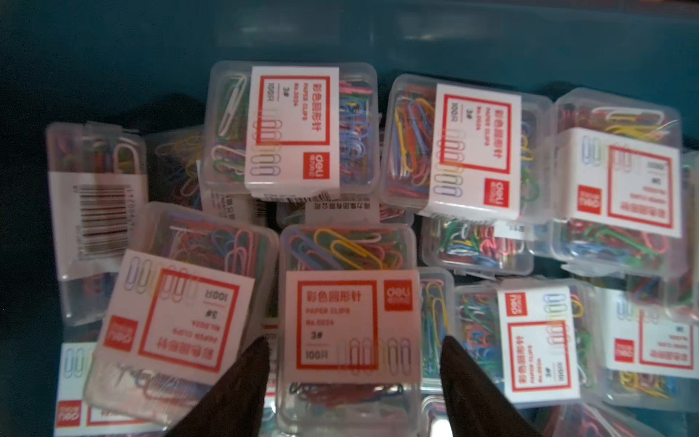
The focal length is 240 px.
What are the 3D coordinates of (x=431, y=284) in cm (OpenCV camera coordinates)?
(3.7, 3.2, 11.5)

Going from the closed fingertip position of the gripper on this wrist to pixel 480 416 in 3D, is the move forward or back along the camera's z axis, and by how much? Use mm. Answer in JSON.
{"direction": "back", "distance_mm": 29}

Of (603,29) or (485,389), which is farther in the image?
(603,29)

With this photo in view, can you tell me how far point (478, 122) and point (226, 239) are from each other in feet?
0.361

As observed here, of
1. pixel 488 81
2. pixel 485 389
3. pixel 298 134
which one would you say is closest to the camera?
pixel 485 389

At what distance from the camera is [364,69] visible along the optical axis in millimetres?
104

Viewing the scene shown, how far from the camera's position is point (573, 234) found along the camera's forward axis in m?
0.099

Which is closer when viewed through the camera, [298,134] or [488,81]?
[298,134]

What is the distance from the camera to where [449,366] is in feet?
0.278

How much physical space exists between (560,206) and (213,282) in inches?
5.51

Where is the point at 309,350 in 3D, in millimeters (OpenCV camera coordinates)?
(-15, 45, 84)

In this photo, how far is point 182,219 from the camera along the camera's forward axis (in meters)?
0.095

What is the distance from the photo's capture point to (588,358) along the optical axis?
0.116 m

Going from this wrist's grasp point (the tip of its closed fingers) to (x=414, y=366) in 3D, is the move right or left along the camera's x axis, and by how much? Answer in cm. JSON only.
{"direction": "right", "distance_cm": 2.2}

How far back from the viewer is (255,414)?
8.3cm

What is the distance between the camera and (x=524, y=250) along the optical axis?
11.9 centimetres

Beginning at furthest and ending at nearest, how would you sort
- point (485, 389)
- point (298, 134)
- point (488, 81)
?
point (488, 81)
point (298, 134)
point (485, 389)

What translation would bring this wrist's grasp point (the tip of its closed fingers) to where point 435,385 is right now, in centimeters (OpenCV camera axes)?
(3.7, 2.3, 1.5)

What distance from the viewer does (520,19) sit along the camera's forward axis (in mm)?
92

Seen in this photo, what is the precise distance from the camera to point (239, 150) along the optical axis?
3.78 inches

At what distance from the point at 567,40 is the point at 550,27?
0.037ft

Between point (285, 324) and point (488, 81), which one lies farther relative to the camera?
point (488, 81)

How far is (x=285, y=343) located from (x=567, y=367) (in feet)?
0.424

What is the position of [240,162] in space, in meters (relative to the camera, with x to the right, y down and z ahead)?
(-0.044, -0.018, 0.095)

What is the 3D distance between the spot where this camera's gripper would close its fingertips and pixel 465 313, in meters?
0.057

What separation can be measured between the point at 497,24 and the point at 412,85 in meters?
0.036

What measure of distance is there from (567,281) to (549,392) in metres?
0.049
